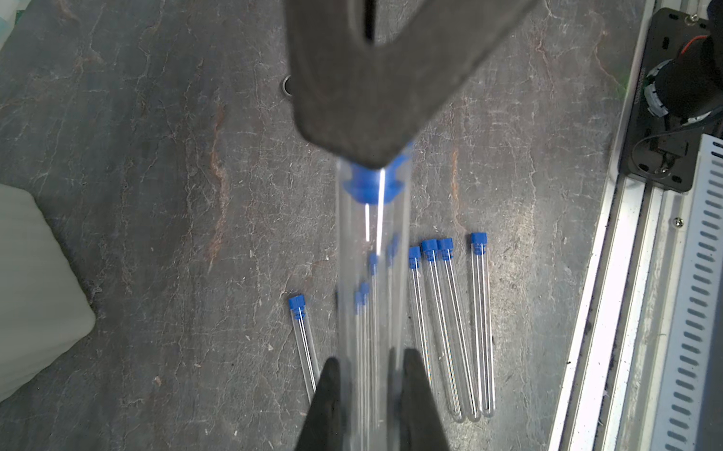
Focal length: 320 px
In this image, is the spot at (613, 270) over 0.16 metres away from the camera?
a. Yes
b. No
a

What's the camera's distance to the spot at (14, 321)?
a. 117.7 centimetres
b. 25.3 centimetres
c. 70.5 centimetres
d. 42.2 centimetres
b

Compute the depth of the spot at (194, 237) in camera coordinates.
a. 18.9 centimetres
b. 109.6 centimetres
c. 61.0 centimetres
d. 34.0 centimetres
d

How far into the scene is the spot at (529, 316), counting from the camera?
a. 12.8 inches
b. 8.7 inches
a

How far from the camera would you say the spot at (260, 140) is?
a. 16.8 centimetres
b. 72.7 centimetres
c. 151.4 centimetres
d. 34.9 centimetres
d

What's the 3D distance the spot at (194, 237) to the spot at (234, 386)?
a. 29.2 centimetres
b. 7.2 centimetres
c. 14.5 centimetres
c

